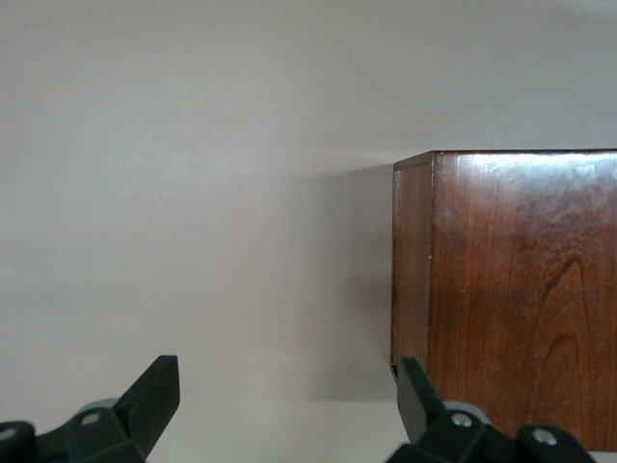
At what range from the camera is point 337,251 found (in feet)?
2.025

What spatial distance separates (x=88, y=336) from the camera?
0.643m

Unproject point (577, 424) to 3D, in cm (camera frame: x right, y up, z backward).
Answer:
(30.3, -21.5, -42.2)

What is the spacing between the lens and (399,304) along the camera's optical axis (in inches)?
22.15

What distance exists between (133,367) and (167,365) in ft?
1.944

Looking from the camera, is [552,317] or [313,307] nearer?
[552,317]

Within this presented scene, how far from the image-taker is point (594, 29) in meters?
0.571

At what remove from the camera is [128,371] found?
64.9 centimetres

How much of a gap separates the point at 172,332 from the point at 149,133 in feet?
1.095

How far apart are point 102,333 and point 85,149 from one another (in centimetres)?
31.1

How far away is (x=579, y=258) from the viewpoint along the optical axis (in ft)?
1.311

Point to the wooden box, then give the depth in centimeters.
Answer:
(516, 289), 40.4 centimeters

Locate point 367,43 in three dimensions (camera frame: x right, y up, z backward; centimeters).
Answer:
(8.7, 29.8, -57.8)

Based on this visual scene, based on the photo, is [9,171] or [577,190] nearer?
[577,190]

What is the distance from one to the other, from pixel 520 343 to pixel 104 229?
62.8cm

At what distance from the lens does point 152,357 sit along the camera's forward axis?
25.41 inches

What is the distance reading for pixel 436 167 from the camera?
391 mm

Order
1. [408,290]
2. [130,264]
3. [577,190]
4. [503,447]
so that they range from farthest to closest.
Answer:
[130,264] → [408,290] → [577,190] → [503,447]
